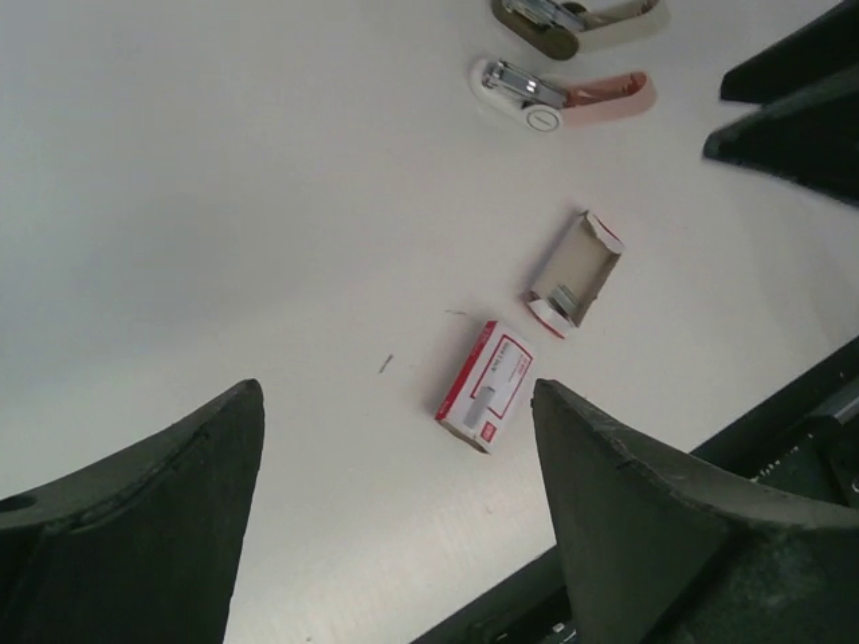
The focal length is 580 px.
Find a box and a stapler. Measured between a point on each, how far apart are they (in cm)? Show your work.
Box: pixel (482, 401), depth ≈ 32.3 cm
Stapler: pixel (577, 27), depth ≈ 37.6 cm
Gap in the image plane ≈ 24.8 cm
Depth gap = 37.6 − 32.3 = 5.3 cm
Distance = √(gap in the image plane² + depth gap²) = √(24.8² + 5.3²) = 25.4 cm
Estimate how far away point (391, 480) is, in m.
0.319
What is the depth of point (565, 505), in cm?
11.9
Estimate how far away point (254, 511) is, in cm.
29.4
